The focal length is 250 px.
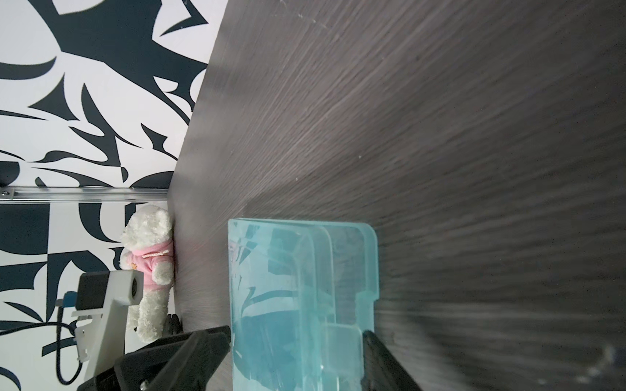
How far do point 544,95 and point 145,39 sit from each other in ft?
1.373

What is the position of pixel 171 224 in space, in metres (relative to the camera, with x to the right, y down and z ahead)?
(-0.369, 0.070, 0.600)

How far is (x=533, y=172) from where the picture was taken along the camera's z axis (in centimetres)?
7.4

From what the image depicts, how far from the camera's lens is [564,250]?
0.227ft

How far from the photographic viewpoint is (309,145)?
0.155 meters

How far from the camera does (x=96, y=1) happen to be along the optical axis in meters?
0.266

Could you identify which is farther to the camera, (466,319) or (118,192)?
(118,192)

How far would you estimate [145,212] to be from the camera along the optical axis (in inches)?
23.06

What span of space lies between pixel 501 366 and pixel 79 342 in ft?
0.965

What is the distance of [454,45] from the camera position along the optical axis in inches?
3.52

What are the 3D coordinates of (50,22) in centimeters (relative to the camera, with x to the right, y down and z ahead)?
(-31.8, -19.6, 27.0)

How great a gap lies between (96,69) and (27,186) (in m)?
0.495

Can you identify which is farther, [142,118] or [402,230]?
[142,118]

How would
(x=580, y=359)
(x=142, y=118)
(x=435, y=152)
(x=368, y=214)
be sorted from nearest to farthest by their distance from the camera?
(x=580, y=359)
(x=435, y=152)
(x=368, y=214)
(x=142, y=118)

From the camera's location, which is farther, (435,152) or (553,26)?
(435,152)

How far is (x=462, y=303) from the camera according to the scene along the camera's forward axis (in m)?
0.087

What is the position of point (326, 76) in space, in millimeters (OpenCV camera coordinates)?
(7, -62, 142)

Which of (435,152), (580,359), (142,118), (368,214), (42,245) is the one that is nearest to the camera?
(580,359)

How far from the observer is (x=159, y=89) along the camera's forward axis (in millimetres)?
399

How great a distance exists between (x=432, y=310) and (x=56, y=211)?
0.906 m

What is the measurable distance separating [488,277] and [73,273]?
2.886ft

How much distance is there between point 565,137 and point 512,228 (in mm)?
25

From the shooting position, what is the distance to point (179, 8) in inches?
11.65
